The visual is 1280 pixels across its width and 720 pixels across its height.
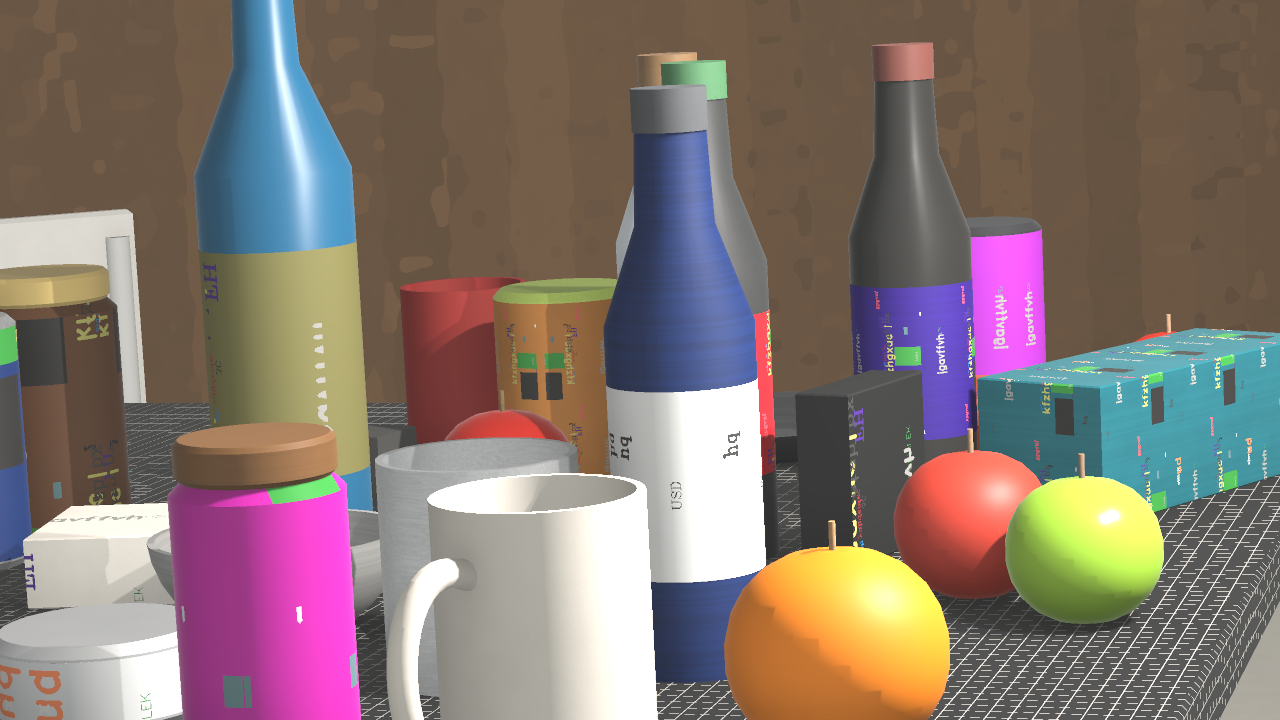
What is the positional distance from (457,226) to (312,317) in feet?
10.202

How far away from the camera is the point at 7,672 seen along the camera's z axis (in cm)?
117.9

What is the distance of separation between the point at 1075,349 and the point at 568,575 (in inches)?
160.22

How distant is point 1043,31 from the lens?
491.9 cm

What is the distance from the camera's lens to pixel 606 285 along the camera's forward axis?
161.7cm

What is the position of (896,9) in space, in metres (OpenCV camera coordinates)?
(0.398, -0.544, 4.815)

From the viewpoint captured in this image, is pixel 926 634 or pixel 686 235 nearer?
pixel 926 634

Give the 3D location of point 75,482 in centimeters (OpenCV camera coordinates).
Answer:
(-28.4, 6.2, 156.0)

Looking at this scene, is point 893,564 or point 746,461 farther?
point 746,461

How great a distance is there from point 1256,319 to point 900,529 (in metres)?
3.914

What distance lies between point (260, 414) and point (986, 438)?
35.2cm

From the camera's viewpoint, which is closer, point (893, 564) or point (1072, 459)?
point (893, 564)

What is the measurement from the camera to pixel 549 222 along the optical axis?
4632 millimetres

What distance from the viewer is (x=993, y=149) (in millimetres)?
4907

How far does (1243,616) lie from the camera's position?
130.1 centimetres

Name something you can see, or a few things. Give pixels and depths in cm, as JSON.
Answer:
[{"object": "bottle", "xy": [914, 254], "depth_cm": 149.7}, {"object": "jar", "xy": [69, 386], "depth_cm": 155.3}]

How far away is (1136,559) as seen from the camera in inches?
49.36

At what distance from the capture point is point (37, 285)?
1.545m
